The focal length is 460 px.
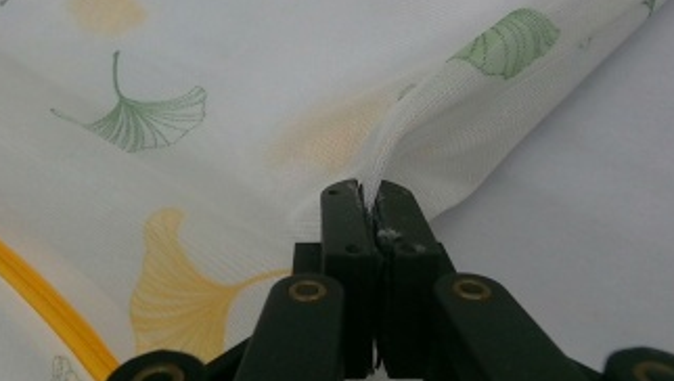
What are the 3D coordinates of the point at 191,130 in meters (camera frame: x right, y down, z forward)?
(-0.055, -0.023, 0.173)

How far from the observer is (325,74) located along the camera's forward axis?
0.559ft

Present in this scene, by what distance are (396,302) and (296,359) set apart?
0.025 metres

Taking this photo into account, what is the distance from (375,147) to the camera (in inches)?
4.57

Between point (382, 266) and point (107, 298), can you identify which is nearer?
point (382, 266)

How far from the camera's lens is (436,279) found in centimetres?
7.5

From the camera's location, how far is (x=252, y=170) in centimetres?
15.5

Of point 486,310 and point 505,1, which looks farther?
point 505,1

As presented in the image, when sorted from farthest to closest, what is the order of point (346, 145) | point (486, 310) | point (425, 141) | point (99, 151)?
1. point (99, 151)
2. point (346, 145)
3. point (425, 141)
4. point (486, 310)

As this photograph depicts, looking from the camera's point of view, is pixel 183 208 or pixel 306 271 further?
pixel 183 208

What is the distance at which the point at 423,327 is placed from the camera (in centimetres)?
7.6

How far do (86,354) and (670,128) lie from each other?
0.198 metres

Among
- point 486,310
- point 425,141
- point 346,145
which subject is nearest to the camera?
point 486,310

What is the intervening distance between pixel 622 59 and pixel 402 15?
74 millimetres

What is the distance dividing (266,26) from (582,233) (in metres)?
0.139

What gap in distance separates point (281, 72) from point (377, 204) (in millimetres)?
100

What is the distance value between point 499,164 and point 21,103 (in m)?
0.200

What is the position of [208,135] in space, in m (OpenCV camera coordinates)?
(-0.048, -0.021, 0.171)

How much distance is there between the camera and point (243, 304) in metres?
0.135

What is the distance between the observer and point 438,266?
0.250 feet

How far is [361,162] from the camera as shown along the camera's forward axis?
12.6cm

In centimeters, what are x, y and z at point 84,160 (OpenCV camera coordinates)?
(-10.0, -1.2, 17.9)

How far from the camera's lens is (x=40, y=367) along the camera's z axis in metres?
0.153
